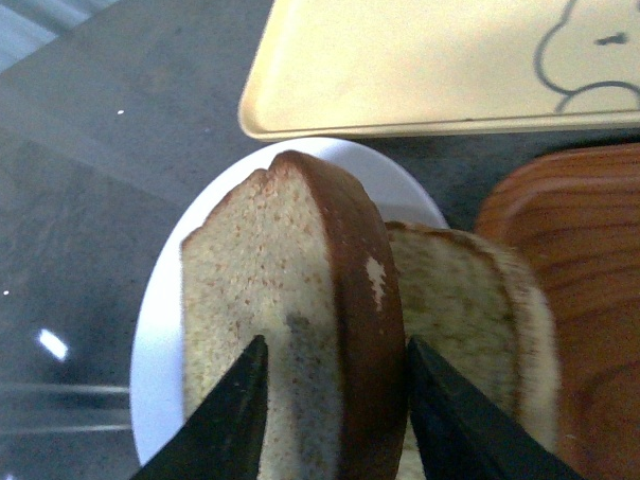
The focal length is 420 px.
**Tell me the gap between the fingertips and the plate @ [156, 396]. Give it in cm. Reply in plain English.**
Around 18.5 cm to the plate @ [156, 396].

**What's the along-axis gap between the gripper tips and the brown wood-grain tray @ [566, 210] in cm? Reply in plain English.**
The brown wood-grain tray is 6.6 cm ahead.

**For the brown wood-grain tray, what's the left/right correction for the gripper in cm? Reply in plain English.**
Roughly 9.0 cm right.

